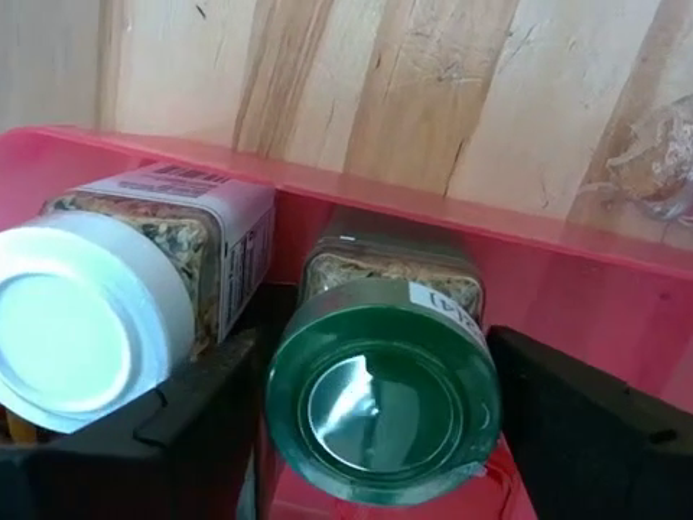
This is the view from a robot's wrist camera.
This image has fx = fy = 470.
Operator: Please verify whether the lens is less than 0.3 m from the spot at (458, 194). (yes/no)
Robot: yes
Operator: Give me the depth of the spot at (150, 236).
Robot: ~9.5 cm
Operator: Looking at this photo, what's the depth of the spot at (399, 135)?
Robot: ~17.4 cm
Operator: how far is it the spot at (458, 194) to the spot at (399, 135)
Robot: ~3.2 cm
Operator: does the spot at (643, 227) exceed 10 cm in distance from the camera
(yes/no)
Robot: yes
